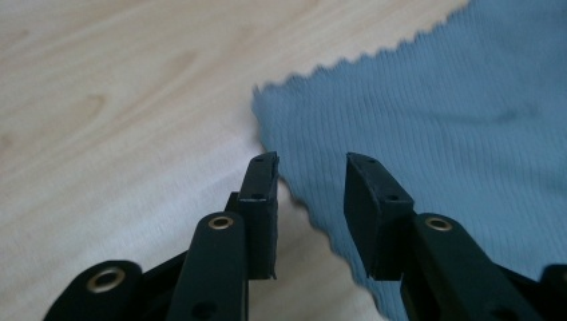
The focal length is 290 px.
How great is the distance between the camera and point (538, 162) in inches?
5.27

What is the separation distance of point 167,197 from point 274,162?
0.183 ft

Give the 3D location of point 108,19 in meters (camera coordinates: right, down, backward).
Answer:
(-0.099, -0.080, -0.163)

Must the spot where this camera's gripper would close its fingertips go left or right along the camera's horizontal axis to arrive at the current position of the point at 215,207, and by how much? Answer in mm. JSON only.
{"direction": "left", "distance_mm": 38}

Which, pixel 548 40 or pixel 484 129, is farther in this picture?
pixel 548 40

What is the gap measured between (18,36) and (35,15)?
0.65 inches

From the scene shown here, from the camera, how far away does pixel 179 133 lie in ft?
0.443

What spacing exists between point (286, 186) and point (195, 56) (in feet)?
0.283

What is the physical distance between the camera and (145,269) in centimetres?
11.1

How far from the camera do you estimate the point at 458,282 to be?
5.1 cm

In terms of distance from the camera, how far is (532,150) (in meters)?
0.136

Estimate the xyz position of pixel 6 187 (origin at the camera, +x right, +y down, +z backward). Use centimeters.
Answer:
(-11.8, 1.1, -12.2)

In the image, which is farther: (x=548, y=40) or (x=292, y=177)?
(x=548, y=40)

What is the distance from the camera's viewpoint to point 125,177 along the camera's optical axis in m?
0.125

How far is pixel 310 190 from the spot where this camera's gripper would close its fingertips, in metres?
0.013

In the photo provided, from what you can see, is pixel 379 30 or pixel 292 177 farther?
pixel 379 30

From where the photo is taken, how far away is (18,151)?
12.9cm

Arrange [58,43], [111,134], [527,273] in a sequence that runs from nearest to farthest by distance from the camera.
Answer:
[527,273] → [111,134] → [58,43]

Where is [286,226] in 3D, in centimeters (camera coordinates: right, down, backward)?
(0.1, 2.7, -11.9)

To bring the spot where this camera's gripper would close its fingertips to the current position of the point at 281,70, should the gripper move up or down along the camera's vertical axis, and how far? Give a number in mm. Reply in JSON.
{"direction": "up", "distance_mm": 55}

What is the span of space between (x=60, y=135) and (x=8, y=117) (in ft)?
0.093

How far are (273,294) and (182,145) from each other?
7.5 centimetres

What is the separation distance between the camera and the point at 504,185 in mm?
129

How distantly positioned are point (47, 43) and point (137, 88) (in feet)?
0.198

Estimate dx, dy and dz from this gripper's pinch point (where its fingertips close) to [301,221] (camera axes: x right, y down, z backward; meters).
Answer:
(-0.002, 0.018, -0.007)

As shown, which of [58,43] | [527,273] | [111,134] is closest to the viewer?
[527,273]

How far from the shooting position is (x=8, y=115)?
5.35 inches
